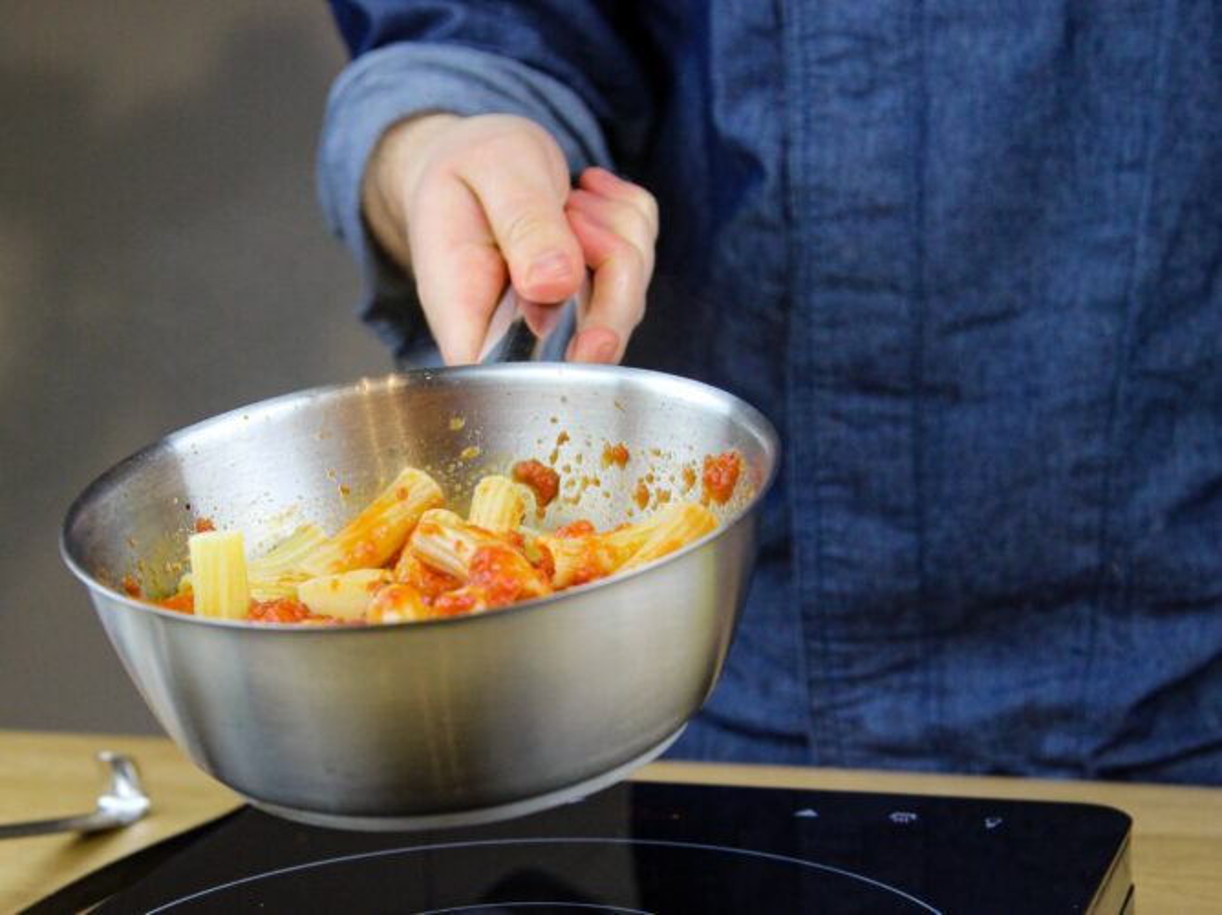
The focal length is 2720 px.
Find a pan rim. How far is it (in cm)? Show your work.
Pixel: (388, 385)
Edges: (64, 527), (778, 440)
Apparent size = √((778 - 64)² + (527 - 440)²) = 719 px
True size ≈ 21.8 cm
Distance from the camera = focal length · true size / apparent size = 2720 · 21.8 / 719 = 82.5 cm
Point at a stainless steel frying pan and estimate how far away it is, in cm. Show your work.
Pixel: (436, 672)
Edges: (107, 628), (754, 551)
Apparent size = √((754 - 107)² + (628 - 551)²) = 652 px
True size ≈ 18.1 cm
Distance from the camera = focal length · true size / apparent size = 2720 · 18.1 / 652 = 75.5 cm
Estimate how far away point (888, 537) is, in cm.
113.5
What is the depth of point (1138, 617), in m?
1.116
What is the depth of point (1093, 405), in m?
1.097
